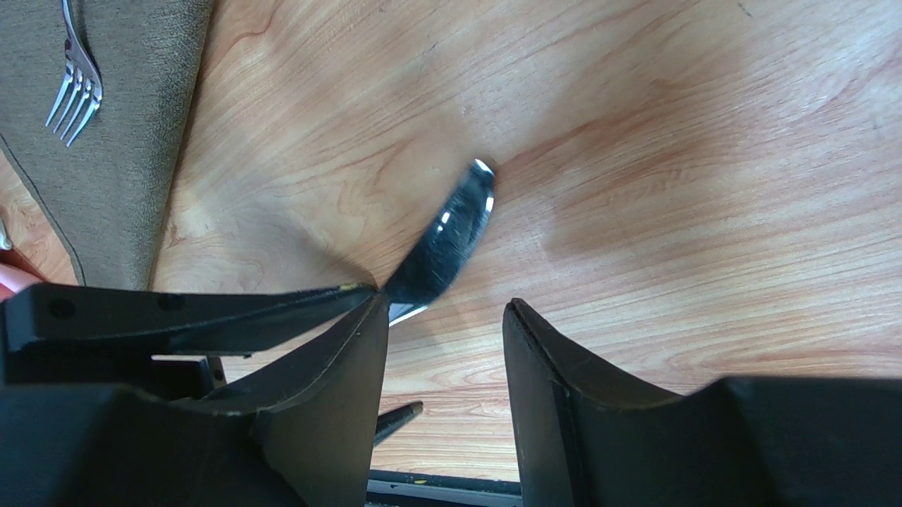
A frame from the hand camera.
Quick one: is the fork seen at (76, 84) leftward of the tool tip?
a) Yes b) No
a)
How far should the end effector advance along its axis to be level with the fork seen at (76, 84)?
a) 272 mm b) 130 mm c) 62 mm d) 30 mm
b)
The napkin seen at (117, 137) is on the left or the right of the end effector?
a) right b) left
b)
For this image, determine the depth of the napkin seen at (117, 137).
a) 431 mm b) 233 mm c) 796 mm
b)
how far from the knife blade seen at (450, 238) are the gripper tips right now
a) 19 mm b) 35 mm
b)
